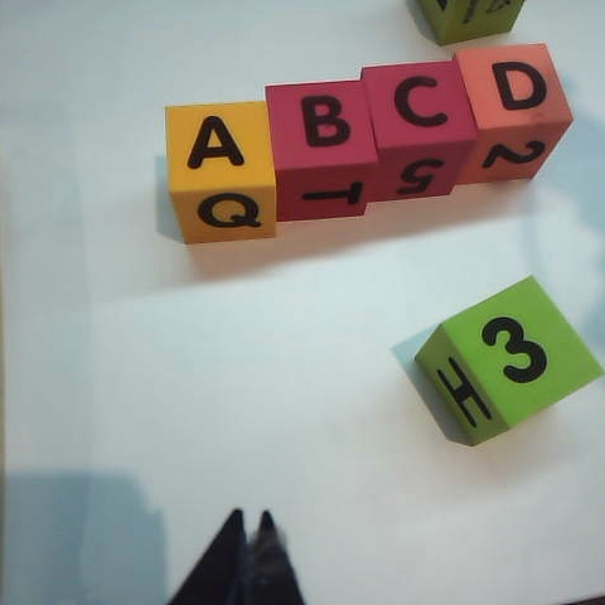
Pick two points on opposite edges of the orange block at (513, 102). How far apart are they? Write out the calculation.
Physical size ≈ 7.0 cm
Opposite edges: (512, 46), (515, 178)
Size in pixels = √((515 − 512)² + (178 − 46)²) = 132 px
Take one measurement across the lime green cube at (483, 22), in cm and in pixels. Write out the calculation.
Physical size ≈ 5.4 cm
Opposite edges: (430, 22), (513, 22)
Size in pixels = 513 − 430 = 83 px
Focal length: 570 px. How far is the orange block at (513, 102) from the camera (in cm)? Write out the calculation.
Depth = focal length × physical size / size in pixels = 570 × 7.0 / 132 = 30.2 cm
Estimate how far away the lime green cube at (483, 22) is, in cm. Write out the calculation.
Depth = focal length × physical size / size in pixels = 570 × 5.4 / 83 = 37.1 cm
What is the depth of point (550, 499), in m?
0.27
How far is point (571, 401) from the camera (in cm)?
28.7
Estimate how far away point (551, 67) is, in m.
0.30
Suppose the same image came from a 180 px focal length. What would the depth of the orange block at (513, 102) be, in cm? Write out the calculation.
Depth = focal length × physical size / size in pixels = 180 × 7.0 / 132 = 9.5 cm
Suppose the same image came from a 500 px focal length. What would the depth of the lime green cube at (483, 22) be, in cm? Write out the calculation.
Depth = focal length × physical size / size in pixels = 500 × 5.4 / 83 = 32.5 cm
